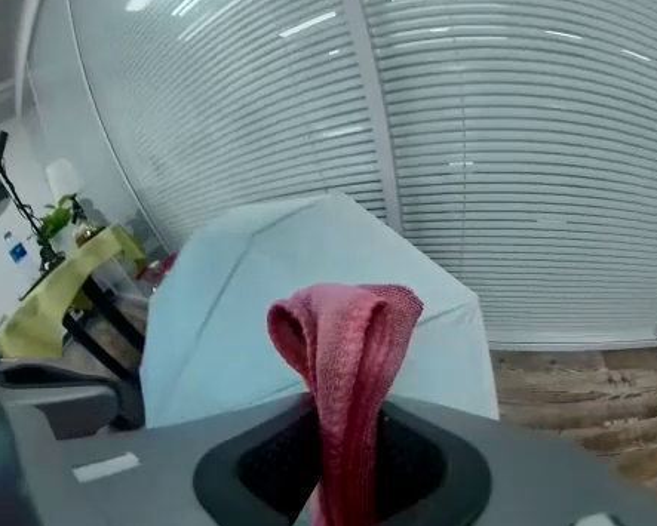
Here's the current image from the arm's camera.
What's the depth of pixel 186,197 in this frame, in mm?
841 mm
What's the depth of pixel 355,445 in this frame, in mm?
71 mm
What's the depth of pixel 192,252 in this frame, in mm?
447 mm
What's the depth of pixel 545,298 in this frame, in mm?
535 mm
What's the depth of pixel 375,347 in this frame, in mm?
80 mm
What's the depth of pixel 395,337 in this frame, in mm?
83 mm
